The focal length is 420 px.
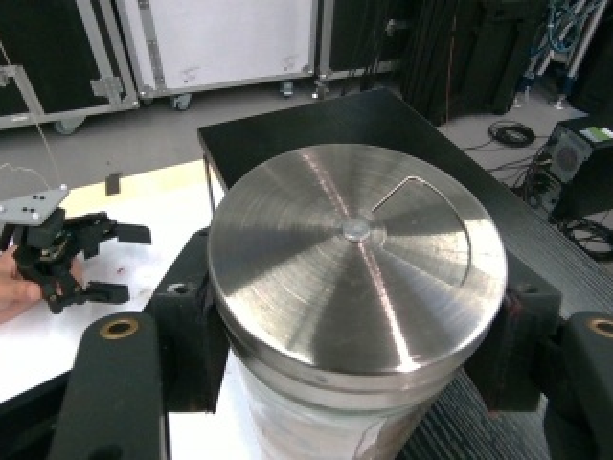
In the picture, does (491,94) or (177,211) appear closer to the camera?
(177,211)

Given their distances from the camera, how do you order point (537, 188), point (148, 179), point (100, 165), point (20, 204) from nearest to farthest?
1. point (20, 204)
2. point (148, 179)
3. point (537, 188)
4. point (100, 165)

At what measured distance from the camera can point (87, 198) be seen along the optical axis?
2.097ft

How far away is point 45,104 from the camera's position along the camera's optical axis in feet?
5.455

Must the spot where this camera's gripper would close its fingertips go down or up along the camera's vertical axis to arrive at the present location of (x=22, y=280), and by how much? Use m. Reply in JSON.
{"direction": "down", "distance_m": 0.046}

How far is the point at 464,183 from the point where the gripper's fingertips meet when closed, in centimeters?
25.0

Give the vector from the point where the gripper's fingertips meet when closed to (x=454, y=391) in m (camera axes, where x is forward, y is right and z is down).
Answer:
(0.099, 0.069, 0.075)

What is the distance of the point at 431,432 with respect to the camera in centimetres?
19.8

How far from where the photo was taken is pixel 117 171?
1.680 m

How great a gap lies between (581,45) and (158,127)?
2056 millimetres

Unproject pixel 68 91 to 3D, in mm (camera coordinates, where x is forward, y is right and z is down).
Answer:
(1663, -973, -567)

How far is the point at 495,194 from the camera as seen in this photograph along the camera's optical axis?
1.052 feet

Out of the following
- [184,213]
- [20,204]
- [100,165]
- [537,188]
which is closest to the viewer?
[20,204]

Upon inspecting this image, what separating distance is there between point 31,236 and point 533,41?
219.9 centimetres

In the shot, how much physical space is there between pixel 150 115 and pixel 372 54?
3.670ft

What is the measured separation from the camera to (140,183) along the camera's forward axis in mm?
662

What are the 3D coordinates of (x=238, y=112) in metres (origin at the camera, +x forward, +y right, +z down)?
(2.020, -0.332, -0.574)

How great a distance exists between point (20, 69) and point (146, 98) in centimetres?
55.5

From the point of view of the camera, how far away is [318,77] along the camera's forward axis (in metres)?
2.073

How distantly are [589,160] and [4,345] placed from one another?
1595mm

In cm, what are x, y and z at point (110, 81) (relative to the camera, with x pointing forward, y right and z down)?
(170.3, -81.7, -61.8)

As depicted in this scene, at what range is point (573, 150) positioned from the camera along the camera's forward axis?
1399 mm

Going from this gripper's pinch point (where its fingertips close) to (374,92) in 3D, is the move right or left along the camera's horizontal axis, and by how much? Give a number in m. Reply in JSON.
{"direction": "right", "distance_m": 0.063}

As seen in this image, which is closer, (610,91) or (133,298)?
(133,298)

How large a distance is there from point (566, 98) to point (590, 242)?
42.27 inches

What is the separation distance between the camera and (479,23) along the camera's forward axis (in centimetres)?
172.6

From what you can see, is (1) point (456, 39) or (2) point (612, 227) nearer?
(2) point (612, 227)
